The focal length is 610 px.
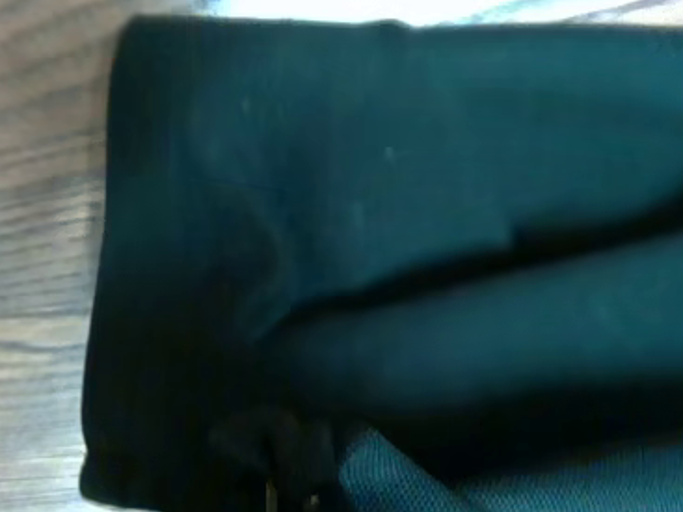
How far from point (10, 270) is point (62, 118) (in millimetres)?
51

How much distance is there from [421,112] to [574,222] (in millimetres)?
62

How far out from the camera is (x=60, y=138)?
0.558 ft

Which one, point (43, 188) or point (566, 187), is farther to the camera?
point (566, 187)

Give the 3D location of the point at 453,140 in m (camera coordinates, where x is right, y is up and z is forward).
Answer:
(0.033, 0.035, 0.188)

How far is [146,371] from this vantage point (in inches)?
6.73

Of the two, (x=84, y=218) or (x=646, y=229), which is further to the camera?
(x=646, y=229)

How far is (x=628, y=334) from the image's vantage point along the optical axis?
0.200 m

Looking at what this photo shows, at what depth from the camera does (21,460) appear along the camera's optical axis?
206 mm

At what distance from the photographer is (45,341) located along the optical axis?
0.191 m

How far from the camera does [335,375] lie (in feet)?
0.581

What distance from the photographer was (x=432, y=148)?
0.613 feet

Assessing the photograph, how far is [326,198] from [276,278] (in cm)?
2.8

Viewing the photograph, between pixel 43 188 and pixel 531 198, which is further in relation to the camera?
pixel 531 198

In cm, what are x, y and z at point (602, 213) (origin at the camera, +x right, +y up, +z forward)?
(8.3, 1.4, 20.2)

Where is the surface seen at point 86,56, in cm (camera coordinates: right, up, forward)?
(-7.1, 5.5, 16.4)

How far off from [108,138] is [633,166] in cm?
16.3

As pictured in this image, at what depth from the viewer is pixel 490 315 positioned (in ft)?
0.621

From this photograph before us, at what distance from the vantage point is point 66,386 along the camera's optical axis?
0.199 m

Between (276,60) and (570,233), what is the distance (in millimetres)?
108

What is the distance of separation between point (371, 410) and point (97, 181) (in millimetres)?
106
